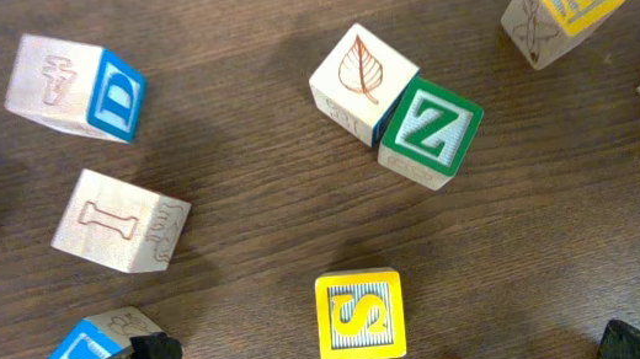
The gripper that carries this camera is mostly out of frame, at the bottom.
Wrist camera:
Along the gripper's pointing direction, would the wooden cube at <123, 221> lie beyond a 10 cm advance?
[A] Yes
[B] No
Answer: [B] No
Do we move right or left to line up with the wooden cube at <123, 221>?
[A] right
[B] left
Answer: [B] left
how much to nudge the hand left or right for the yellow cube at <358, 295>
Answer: 0.6 cm to the left.
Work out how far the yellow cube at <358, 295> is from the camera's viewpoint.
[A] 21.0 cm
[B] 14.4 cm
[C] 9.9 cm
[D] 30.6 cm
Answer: [B] 14.4 cm
